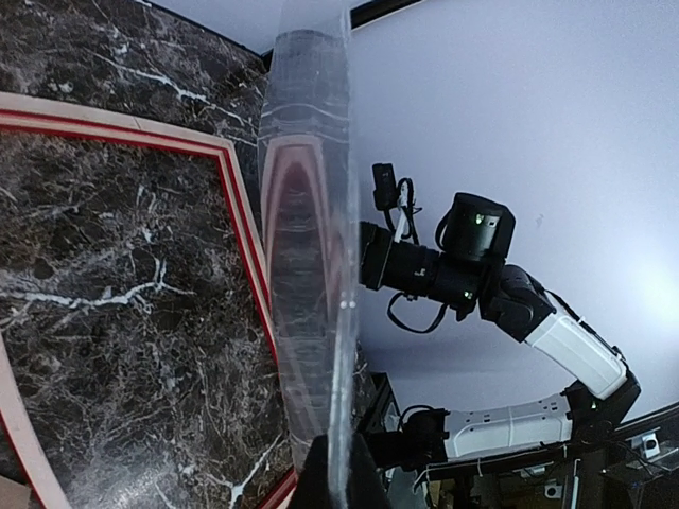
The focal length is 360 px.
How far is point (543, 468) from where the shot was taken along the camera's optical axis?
0.641 meters

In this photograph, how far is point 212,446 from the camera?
0.300 meters

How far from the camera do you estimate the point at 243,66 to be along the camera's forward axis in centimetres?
57.0

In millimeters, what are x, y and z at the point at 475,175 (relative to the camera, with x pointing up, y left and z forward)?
(148, -269, 627)

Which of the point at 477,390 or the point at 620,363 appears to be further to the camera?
the point at 477,390

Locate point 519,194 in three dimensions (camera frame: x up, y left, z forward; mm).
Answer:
(113, -348, 603)

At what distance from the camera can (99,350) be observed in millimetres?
233

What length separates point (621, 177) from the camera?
51.8 centimetres

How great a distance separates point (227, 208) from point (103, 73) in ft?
0.725

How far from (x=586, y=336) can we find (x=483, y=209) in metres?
0.214

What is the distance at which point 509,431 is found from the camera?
0.441 meters

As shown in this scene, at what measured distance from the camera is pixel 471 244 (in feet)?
1.180

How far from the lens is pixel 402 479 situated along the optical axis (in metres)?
0.662

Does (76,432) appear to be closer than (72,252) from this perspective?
Yes

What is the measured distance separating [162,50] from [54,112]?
212mm

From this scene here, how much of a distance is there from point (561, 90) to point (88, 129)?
2.388 ft

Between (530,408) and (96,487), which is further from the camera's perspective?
(530,408)
